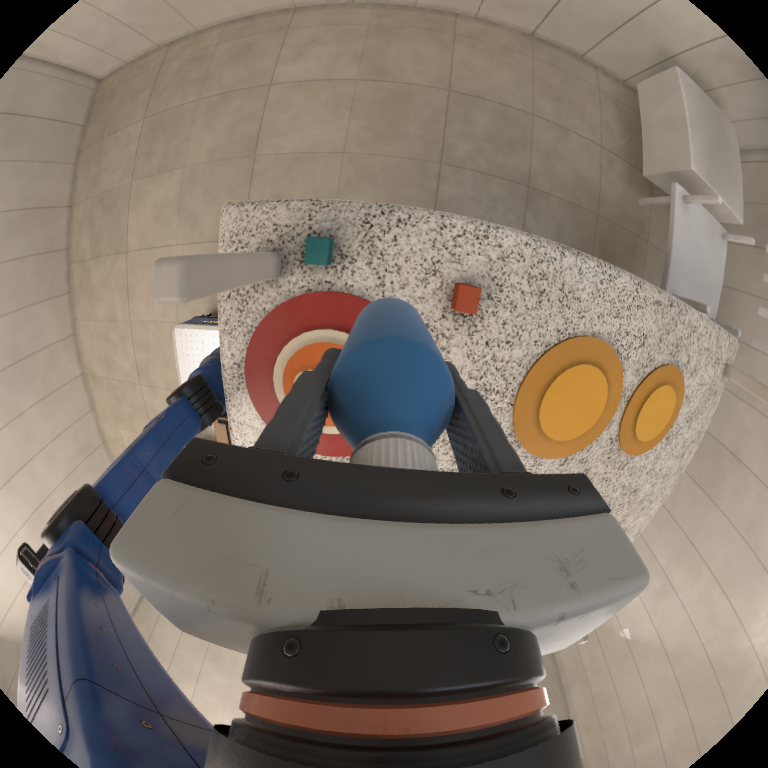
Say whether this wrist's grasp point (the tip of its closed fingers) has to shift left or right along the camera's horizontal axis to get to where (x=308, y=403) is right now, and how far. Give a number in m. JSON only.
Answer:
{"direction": "left", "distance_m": 0.036}

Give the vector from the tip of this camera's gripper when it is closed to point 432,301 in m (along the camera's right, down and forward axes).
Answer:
(0.083, -0.138, 0.303)

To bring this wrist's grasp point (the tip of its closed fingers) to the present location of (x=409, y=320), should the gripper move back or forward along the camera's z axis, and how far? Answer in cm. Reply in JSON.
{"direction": "back", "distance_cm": 2.4}

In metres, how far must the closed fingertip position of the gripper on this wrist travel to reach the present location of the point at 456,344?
0.366

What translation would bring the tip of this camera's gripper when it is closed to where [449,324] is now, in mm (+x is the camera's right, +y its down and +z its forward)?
(117, -100, 319)

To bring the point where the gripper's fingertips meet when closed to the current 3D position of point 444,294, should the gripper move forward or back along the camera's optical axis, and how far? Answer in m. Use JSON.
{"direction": "forward", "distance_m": 0.297}

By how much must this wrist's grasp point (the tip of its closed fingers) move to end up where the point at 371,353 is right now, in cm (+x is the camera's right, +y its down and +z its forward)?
(-0.9, -0.4, -7.5)

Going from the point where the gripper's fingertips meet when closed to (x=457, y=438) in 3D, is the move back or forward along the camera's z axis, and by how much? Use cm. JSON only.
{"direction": "back", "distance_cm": 6.7}

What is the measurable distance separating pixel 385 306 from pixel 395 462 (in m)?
0.160

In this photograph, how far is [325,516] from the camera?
0.060 m

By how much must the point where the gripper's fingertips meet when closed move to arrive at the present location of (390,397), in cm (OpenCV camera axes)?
(-0.1, 1.5, -9.2)

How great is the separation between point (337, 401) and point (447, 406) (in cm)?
5.1

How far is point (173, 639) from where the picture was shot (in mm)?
1464

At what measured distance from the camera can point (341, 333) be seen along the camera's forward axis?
1.709 feet

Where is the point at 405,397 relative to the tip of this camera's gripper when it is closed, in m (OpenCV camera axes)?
(0.005, 0.015, -0.091)

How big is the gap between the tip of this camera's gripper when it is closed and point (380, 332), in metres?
0.062

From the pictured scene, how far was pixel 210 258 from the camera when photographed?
26.3 centimetres

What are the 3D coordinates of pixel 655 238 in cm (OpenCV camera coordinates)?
(149.5, -80.1, 99.0)

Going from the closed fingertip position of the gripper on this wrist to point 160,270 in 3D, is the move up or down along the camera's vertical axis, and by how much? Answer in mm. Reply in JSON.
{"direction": "up", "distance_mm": 102}

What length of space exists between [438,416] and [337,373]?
51 millimetres
